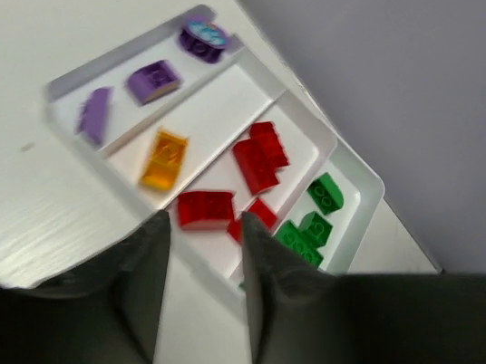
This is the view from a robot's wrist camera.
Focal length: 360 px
Prompt: If something is placed just left of the green lego at (314, 227) in the picture, is it on the side of the green lego at (314, 227) that faces the purple brick at (153, 81)?
Response: yes

Prompt: If someone said the purple brick at (153, 81) is to the right of the green lego at (314, 227) in this photo, would they be right?
Response: no

